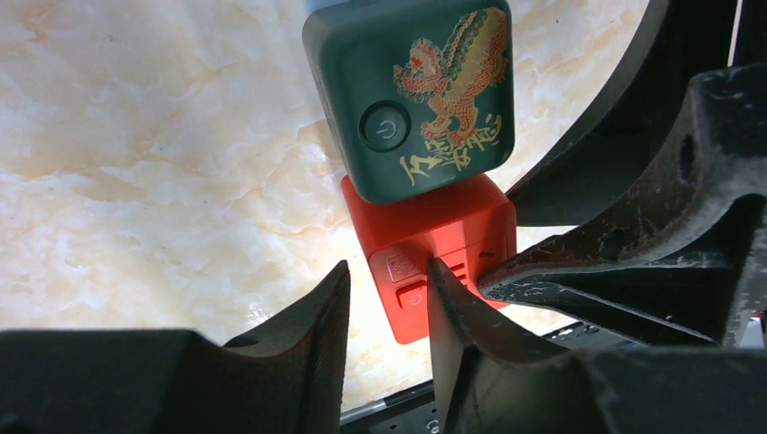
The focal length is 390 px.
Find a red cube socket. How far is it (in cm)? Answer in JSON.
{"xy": [454, 223], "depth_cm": 14.4}
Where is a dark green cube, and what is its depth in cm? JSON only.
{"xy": [408, 56], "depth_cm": 10.9}
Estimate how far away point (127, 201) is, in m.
0.189
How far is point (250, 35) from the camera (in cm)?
16.6
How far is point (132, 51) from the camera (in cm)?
15.7
